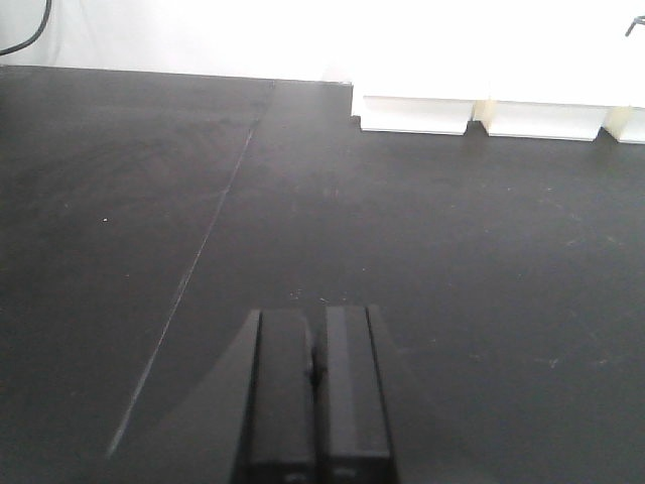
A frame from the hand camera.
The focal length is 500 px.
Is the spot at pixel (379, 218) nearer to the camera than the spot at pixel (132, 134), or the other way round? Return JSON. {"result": "spot at pixel (379, 218)"}
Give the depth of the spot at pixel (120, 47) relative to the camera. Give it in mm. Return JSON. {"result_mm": 797}
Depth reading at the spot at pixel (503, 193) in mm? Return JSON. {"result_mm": 492}
